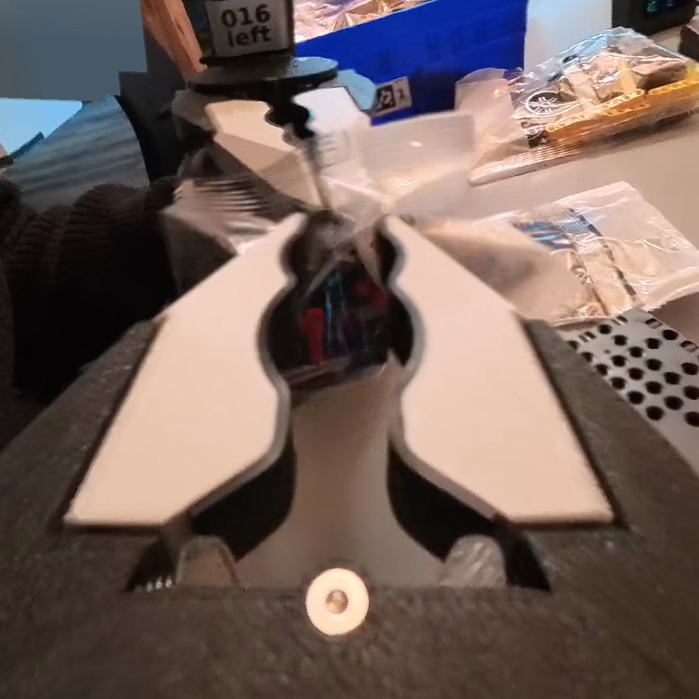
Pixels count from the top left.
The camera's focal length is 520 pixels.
Prompt: What distance separates the surface at 360,239 from the camera? Answer in cm.
Response: roughly 13.9 centimetres

Prompt: Report the depth value at the blue bin at pixel 438,39. Answer in cm.
Response: roughly 43.8 centimetres

Prompt: Identify whichever of the bag at pixel 340,312 and the surface at 177,664 lies farther from the camera.
Response: the bag at pixel 340,312

Prompt: Tell me by how much the surface at 186,41 is farther from the camera than the surface at 254,142. Answer in cm.
Response: roughly 152.9 centimetres

Prompt: Compute the depth of the surface at 325,418 in camera coordinates. Answer in cm.
Response: roughly 25.2 centimetres

Prompt: Can you estimate how far the blue bin at pixel 438,39 is from the bag at pixel 340,312? Answer in cm.
Response: roughly 40.7 centimetres

Prompt: distance camera the surface at 522,489
Answer in cm.
Response: roughly 7.1 centimetres

